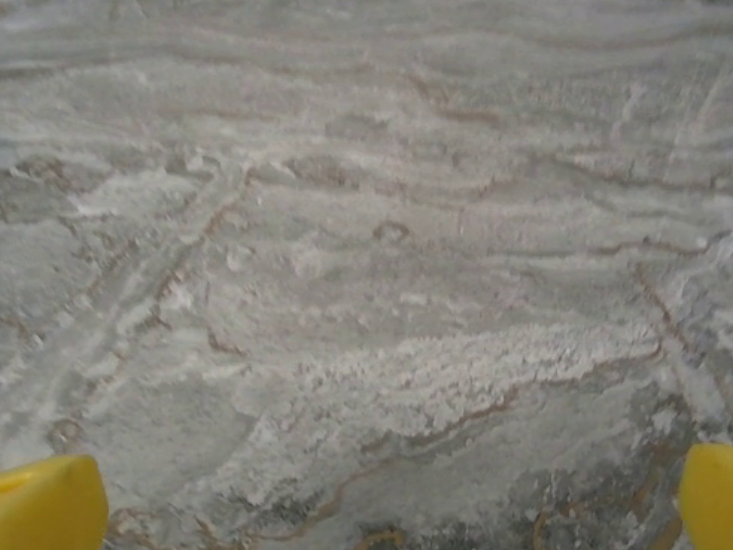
Q: Say whether the surface at (629, 127) is located less than 10 cm from the camera that shot this. (yes/no)
A: No
Q: Estimate the real-world distance between the surface at (203, 395) and the surface at (201, 169).
A: About 12.0 cm
Q: Work out how far the surface at (203, 395) is from the camera's viewpoint.
A: About 19.3 cm
Q: depth of the surface at (404, 449)
A: About 17.6 cm
